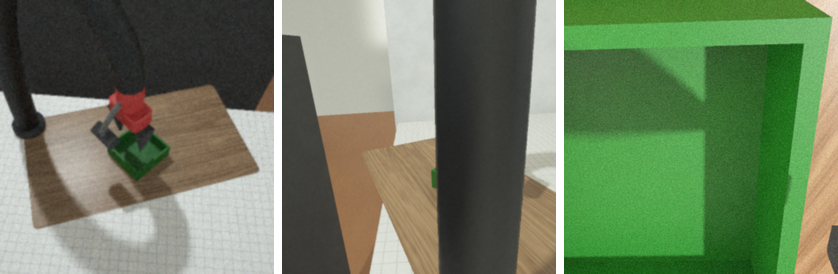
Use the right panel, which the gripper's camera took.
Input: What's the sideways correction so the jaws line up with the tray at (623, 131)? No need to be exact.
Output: 0.02 metres left
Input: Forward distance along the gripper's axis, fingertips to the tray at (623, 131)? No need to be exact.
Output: 0.05 metres
